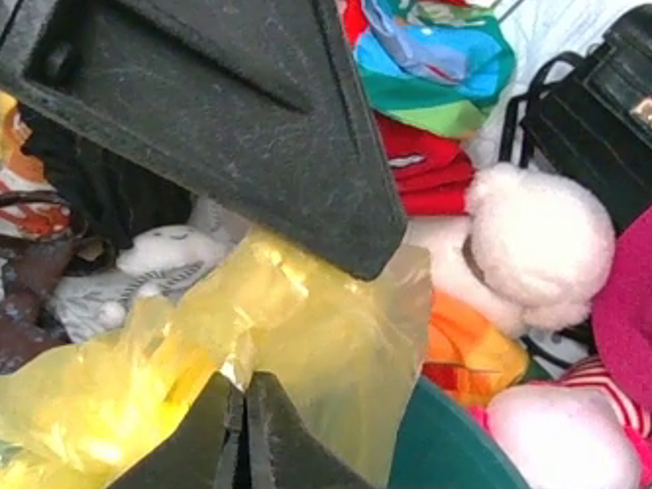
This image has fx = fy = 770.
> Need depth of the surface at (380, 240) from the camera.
about 158 millimetres
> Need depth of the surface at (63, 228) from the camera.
about 607 millimetres
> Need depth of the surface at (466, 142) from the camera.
about 769 millimetres
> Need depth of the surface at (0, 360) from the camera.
about 505 millimetres
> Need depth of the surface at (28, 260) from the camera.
about 563 millimetres
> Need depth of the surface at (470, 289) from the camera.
about 687 millimetres
